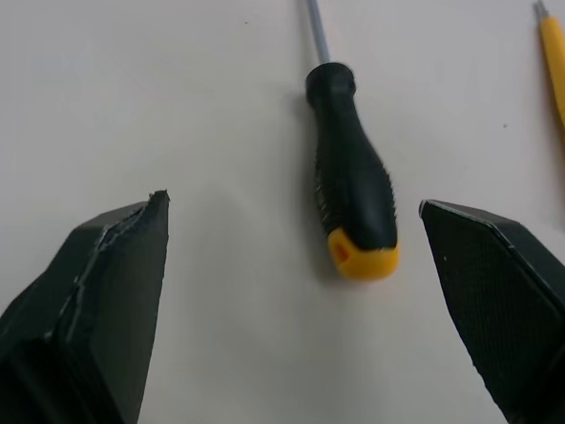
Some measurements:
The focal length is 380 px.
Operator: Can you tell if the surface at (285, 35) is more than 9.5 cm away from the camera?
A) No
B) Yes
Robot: B
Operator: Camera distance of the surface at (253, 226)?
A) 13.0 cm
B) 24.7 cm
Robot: A
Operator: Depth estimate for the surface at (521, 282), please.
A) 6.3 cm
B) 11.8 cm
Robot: A
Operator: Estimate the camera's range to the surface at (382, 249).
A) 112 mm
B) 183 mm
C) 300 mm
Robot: A
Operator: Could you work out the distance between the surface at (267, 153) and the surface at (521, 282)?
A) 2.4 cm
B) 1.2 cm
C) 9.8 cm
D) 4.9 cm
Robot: C
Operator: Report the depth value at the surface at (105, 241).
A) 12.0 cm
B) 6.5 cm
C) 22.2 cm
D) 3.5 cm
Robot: B
